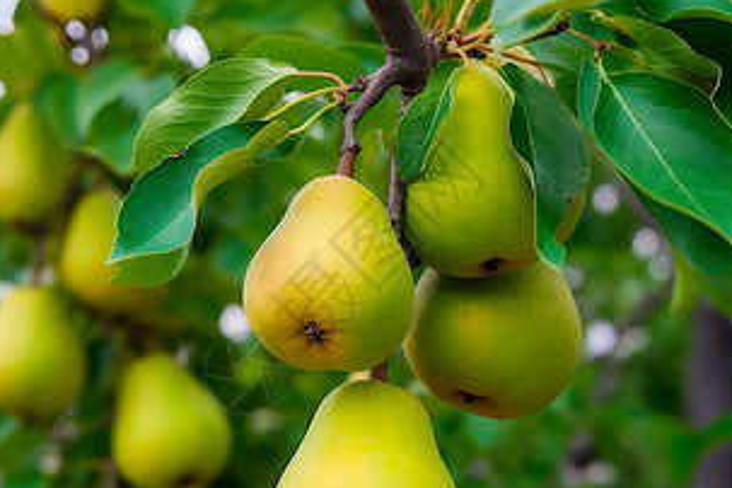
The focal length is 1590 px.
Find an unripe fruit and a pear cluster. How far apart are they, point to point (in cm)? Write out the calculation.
Unripe fruit: pixel (496, 339), depth ≈ 59.9 cm
Pear cluster: pixel (443, 334), depth ≈ 61.2 cm
Gap across the image ≈ 1.9 cm
Depth gap = 61.2 - 59.9 = 1.3 cm
Straight-line distance = sqrt(gap across the image^2 + depth gap^2) = sqrt(1.9^2 + 1.3^2) = 2.3 cm
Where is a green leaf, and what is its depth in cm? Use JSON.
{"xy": [672, 148], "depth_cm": 56.3}
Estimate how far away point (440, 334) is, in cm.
61.2
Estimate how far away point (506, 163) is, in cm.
59.1
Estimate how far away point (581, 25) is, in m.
0.610
